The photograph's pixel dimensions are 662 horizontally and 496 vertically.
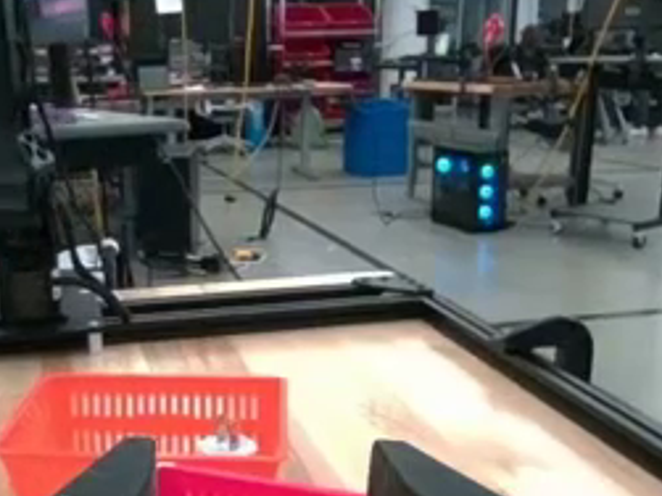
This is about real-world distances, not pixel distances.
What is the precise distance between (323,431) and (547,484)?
14.5 centimetres

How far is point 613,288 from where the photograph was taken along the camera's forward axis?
12.073ft

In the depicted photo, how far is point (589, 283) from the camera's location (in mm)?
3760

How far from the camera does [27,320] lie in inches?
28.07

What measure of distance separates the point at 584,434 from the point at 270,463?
25.1 cm

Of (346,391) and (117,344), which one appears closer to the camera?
(346,391)

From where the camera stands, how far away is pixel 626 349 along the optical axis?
319.5 centimetres

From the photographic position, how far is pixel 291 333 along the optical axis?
777 millimetres

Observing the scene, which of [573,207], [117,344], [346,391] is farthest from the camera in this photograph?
[573,207]

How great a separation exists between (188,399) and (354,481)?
0.113 m

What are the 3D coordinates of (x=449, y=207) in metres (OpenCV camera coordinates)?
(0.580, -0.197, 4.573)

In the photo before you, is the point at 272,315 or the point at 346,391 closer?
the point at 346,391

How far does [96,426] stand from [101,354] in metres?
0.196

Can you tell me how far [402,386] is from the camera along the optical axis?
2.183 feet

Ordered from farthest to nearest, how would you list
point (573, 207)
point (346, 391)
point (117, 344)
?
point (573, 207), point (117, 344), point (346, 391)

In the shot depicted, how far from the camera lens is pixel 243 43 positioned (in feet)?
13.384

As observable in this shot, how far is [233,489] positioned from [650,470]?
0.272m

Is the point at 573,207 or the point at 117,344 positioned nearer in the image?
the point at 117,344

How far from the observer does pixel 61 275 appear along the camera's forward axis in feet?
2.481

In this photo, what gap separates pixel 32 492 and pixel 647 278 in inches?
147.54

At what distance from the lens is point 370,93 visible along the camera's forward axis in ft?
15.207

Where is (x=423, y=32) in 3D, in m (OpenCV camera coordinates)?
(0.451, -1.106, 4.725)

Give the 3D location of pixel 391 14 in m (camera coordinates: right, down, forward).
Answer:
(0.289, -1.207, 4.719)
